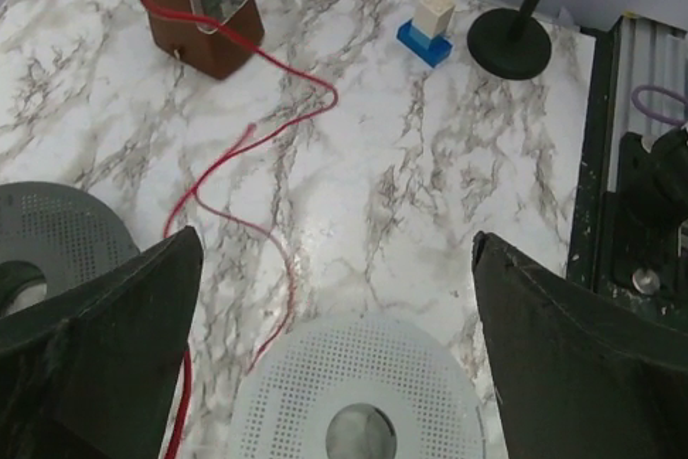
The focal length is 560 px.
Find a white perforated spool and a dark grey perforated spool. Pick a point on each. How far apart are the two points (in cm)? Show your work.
White perforated spool: pixel (337, 361), depth ≈ 44.4 cm
Dark grey perforated spool: pixel (54, 230), depth ≈ 46.6 cm
Gap across the image ≈ 26.2 cm
Depth gap = 46.6 − 44.4 = 2.2 cm
Distance = √(gap across the image² + depth gap²) = √(26.2² + 2.2²) = 26.3 cm
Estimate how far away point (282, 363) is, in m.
0.438
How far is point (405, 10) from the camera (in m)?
0.731
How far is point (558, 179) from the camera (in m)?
0.636
